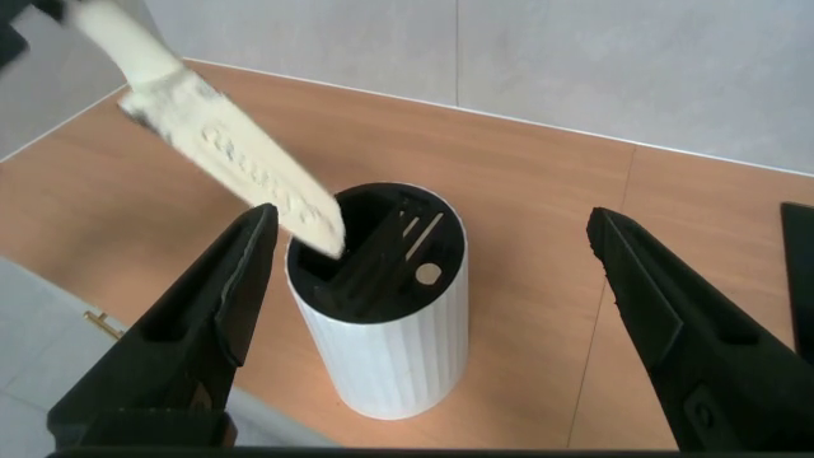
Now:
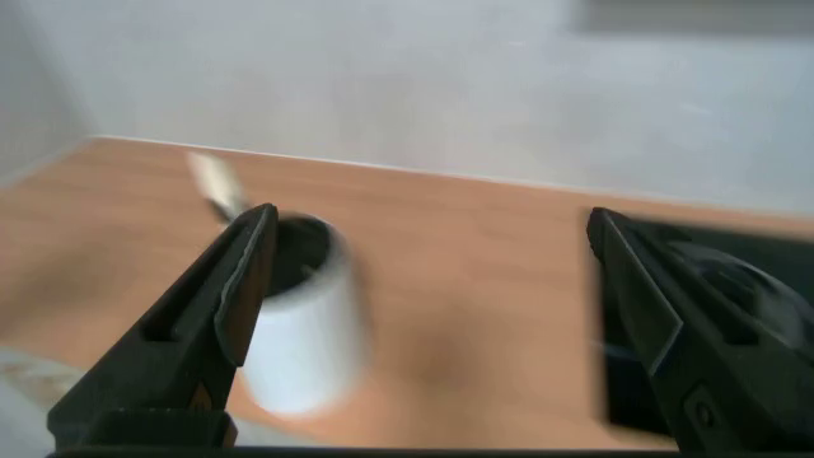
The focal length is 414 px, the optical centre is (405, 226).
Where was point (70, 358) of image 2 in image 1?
hidden
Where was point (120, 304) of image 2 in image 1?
hidden
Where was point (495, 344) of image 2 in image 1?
hidden
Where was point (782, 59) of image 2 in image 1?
out of view
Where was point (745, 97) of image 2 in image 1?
out of view
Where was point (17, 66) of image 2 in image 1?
out of view
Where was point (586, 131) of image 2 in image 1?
out of view
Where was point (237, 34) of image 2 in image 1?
out of view
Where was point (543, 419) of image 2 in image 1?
out of view
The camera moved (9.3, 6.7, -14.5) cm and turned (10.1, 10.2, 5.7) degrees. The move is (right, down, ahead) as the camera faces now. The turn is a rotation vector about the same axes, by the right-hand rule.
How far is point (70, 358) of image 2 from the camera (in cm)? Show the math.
Same point in image 1: hidden, so can't triangulate
Depth: about 58.7 cm
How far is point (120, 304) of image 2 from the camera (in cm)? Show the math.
Same point in image 1: hidden, so can't triangulate
Depth: about 66.2 cm
